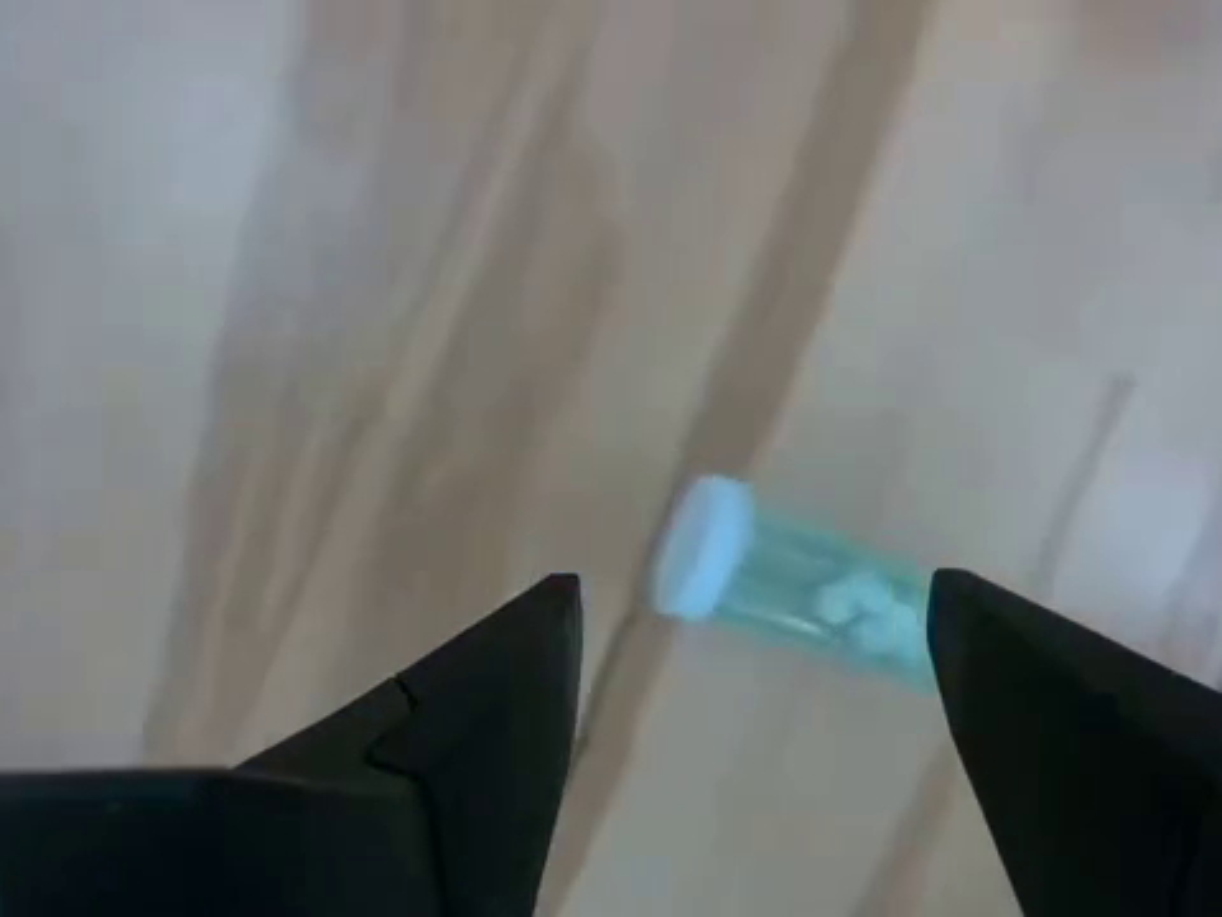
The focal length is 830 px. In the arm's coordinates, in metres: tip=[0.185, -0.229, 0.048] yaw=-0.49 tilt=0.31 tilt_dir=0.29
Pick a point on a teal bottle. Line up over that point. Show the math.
Teal bottle: at (798, 579)
Where the gripper would land: (668, 524)
Error right in the picture ~ 0.024 m
Error up in the picture ~ -0.010 m
Picture right, in the arm's axes = (cos(yaw), sin(yaw)) = (cos(-0.49), sin(-0.49)) = (0.882, -0.471)
Picture up, in the arm's axes = (-sin(yaw), cos(yaw)) = (0.471, 0.882)
Move = error right * picture right + error up * picture up = 0.024 * (0.882, -0.471) + (-0.010) * (0.471, 0.882) = (0.016, -0.020) m
Target = tip + move = (0.185, -0.229) + (0.016, -0.020) = (0.201, -0.249) m
Distance to move = sqrt(0.016**2 + (-0.020)**2) = 0.026 m
Lined up to begin with (within 0.02 m)? 0.026 >= 0.02, so no
